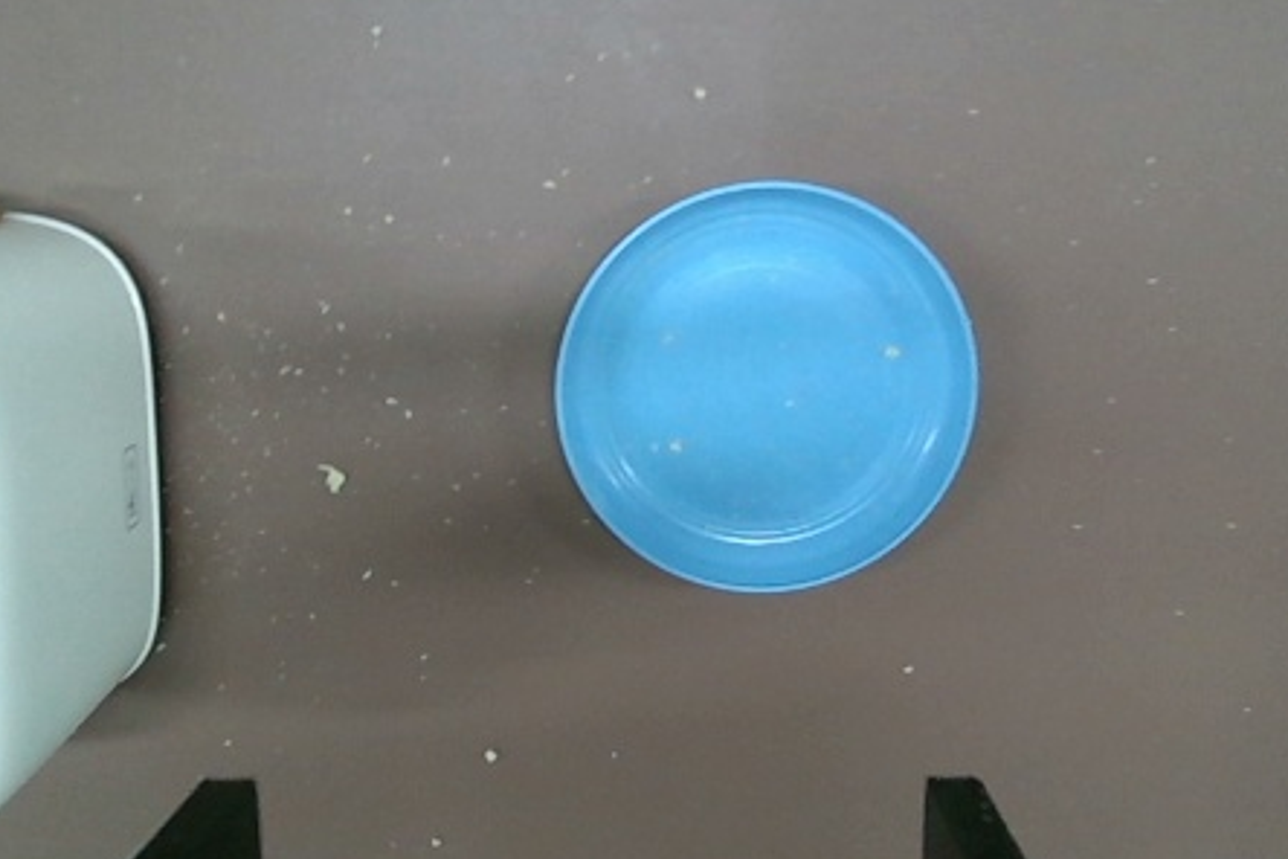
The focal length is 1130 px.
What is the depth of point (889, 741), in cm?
59.8
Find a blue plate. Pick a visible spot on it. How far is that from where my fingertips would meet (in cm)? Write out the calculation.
Where the fingertips would meet: pixel (597, 799), depth ~ 16.4 cm
Blue plate: pixel (764, 375), depth ~ 54.5 cm
Ahead = object depth - fingertip depth = 54.5 - 16.4 = 38.1 cm
Right of the fingertips ~ 5.7 cm
Down from the fingertips ~ -6.2 cm
Distance = sqrt(ahead**2 + right**2 + down**2) = sqrt(38.1**2 + 5.7**2 + (-6.2)**2) = 39.0 cm
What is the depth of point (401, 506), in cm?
55.3
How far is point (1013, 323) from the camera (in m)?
0.555
